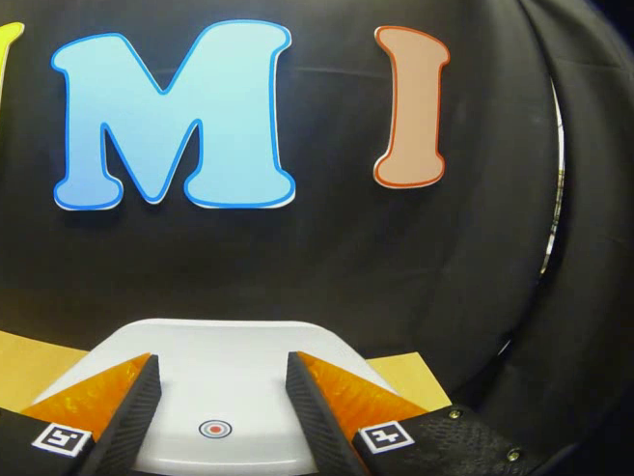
The camera is separated from the point at (229,63) by 12.4 inches.
Depth-wise, the point at (333,305) exceeds the point at (335,21) by 7.0 inches.
Looking through the camera, the point at (272,88) is about 13.4 inches away.
The straight-line distance between the point at (335,21) and the point at (333,305) is 19.8 inches.
The z-distance from the camera to the point at (18,366) is 13.1 inches.
